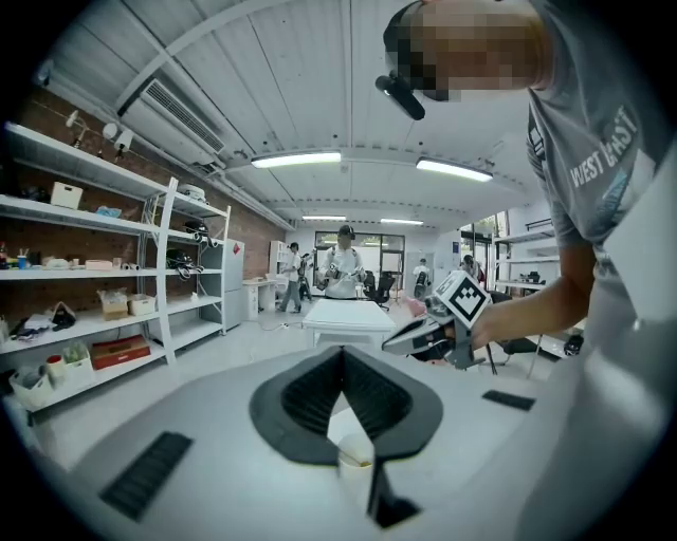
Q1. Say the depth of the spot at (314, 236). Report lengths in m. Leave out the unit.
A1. 4.70

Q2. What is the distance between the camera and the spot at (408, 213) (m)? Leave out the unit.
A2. 3.95

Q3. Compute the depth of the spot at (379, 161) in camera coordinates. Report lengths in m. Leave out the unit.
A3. 1.91

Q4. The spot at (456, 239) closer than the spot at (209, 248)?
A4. no

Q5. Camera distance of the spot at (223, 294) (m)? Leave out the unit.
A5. 2.03

